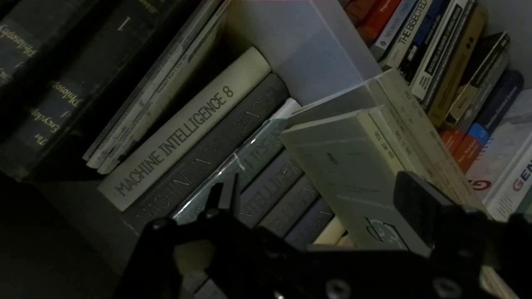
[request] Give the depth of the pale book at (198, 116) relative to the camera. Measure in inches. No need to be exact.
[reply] about 14 in
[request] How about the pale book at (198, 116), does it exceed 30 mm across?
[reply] yes
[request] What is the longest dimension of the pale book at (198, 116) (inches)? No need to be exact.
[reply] about 10 in
